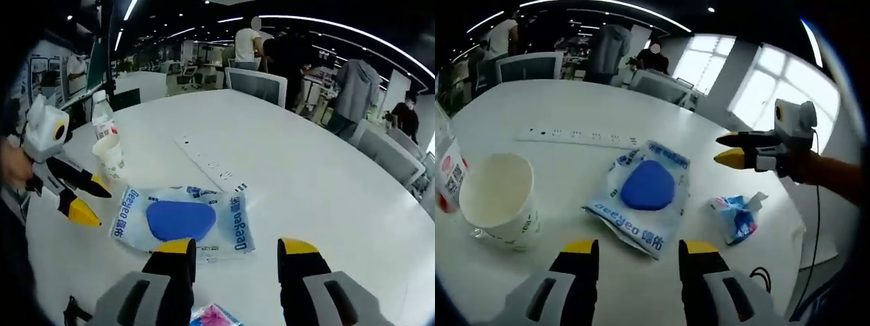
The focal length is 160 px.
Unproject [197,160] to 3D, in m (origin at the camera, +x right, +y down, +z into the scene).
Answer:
(-0.046, -0.005, 0.358)

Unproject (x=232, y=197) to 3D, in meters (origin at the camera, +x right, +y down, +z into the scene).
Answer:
(0.025, 0.056, 0.250)

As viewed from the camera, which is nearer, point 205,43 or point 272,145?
point 272,145

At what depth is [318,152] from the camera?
1.420 feet

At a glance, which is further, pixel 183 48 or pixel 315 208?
pixel 183 48

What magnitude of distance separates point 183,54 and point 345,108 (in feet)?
16.971

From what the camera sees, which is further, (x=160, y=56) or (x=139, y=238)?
(x=160, y=56)

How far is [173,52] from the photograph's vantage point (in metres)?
4.163

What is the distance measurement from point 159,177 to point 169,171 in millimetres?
27

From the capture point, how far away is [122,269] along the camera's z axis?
15.9 cm

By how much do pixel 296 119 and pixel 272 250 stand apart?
627mm

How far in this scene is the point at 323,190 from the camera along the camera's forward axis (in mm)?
300

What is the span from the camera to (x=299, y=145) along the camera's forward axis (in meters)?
0.448

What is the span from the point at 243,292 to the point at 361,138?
75.2 centimetres

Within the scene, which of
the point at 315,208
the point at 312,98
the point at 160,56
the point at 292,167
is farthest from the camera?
the point at 160,56

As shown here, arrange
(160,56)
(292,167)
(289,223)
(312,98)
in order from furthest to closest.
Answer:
(160,56)
(312,98)
(292,167)
(289,223)

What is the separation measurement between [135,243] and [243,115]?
0.560 meters

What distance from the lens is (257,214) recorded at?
0.828ft

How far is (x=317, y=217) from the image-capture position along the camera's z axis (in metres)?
0.243

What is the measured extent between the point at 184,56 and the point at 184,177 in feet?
18.456

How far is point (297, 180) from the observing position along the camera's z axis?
322 millimetres

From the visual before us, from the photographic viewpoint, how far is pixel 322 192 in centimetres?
29.6

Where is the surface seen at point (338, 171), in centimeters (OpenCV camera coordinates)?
(35.0, 2.2, 35.7)
